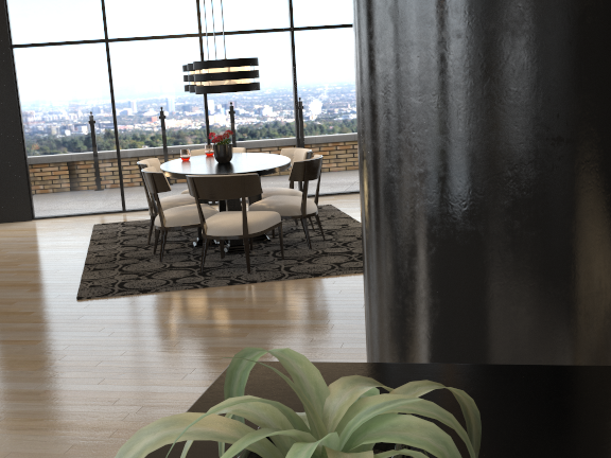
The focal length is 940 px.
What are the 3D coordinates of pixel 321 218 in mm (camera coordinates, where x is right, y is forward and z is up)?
(171, 9936, 101)

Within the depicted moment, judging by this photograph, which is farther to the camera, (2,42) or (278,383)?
(2,42)

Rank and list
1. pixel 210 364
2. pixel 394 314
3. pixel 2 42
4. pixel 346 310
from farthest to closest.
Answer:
1. pixel 2 42
2. pixel 346 310
3. pixel 210 364
4. pixel 394 314

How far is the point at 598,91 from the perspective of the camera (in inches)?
101

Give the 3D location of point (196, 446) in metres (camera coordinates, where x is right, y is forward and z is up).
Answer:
(-0.15, 1.25, -0.30)

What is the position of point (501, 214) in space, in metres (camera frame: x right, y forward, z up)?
(0.51, 2.46, 0.04)

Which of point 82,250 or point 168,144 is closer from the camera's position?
point 82,250

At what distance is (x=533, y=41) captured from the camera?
242 centimetres

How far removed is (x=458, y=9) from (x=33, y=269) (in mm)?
6484

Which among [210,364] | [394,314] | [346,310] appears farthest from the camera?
[346,310]

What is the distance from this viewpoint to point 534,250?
98.7 inches

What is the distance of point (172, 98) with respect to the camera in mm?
11359

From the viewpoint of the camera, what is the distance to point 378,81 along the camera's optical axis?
2476 mm

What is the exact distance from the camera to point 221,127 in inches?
453

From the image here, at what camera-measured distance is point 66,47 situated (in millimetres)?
11072

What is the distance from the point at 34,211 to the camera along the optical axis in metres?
11.3

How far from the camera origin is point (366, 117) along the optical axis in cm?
254

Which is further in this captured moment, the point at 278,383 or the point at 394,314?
the point at 394,314

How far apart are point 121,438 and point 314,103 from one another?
797 cm

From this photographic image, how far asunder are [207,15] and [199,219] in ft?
14.8

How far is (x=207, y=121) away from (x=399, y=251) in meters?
9.12

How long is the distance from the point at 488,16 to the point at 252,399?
1765 millimetres

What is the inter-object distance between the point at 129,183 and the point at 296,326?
19.9 ft
